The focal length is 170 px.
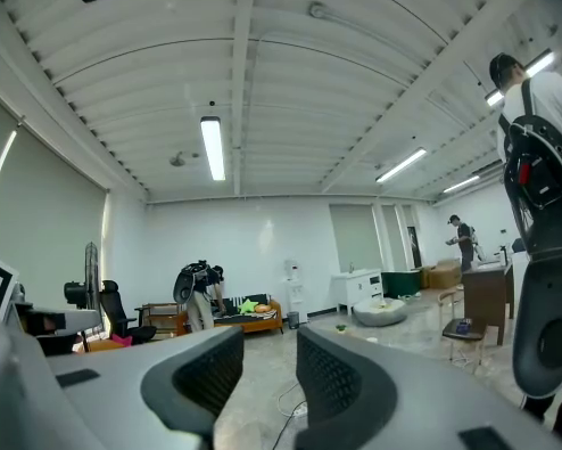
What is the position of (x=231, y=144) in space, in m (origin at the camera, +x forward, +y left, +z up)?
(2.238, 0.673, 1.133)

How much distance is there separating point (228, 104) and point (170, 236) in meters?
2.550

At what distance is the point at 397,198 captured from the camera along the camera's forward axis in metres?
4.849

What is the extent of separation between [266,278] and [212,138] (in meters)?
2.571

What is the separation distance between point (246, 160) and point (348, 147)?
167.1cm

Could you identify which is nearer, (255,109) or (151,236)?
(255,109)

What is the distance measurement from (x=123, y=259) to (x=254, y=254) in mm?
2301

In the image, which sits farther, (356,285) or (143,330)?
(356,285)

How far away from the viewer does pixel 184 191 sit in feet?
10.271

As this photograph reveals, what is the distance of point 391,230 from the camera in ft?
14.990

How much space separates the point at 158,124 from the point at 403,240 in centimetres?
610.5

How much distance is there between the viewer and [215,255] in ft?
10.166

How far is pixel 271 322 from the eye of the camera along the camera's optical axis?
241.2 cm

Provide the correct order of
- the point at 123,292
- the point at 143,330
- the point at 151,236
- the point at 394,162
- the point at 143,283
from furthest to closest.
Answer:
1. the point at 394,162
2. the point at 151,236
3. the point at 143,283
4. the point at 123,292
5. the point at 143,330

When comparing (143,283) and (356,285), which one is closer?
(143,283)

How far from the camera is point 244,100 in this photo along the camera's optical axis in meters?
1.621

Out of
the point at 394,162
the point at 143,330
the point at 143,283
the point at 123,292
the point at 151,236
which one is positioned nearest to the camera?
the point at 143,330

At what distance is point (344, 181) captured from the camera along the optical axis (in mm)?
3875

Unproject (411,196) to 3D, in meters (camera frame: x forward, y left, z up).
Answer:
(4.692, -4.068, 0.960)

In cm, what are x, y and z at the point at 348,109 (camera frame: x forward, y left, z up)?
(188.5, -84.3, 143.8)

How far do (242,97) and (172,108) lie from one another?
79.8 cm

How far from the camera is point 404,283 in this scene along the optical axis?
3268mm

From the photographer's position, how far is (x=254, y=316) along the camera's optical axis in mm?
2489
